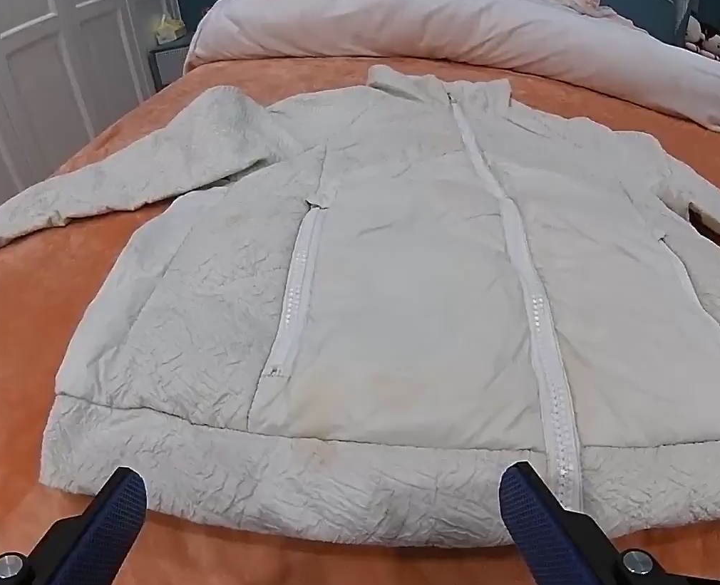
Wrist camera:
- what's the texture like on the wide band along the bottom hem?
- it has a crinkled, wrinkly texture.
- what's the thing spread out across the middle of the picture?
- a white zip-up jacket
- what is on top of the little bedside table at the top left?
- a tissue box
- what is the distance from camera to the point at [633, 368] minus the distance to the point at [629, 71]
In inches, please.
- About -22.6 inches
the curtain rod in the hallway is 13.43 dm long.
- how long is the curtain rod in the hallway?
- the curtain rod in the hallway is 13.43 dm long.
